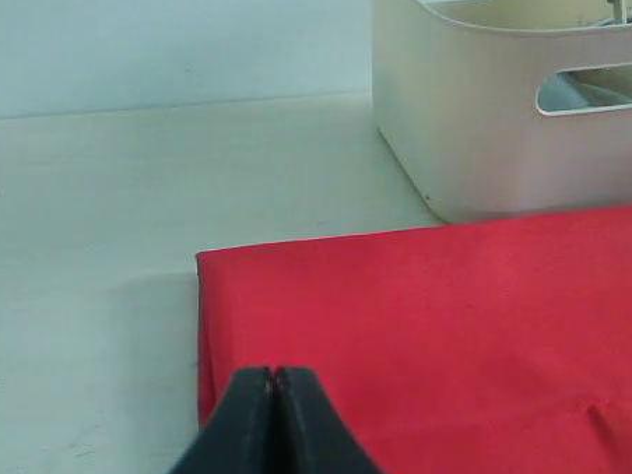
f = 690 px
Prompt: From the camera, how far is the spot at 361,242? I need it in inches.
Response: 17.1

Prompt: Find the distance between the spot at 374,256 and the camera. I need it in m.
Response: 0.425

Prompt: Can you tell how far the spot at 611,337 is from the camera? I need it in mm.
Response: 380

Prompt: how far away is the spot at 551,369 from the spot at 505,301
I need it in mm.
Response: 50

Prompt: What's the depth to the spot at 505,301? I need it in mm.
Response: 399

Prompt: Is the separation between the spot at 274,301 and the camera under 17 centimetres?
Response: no

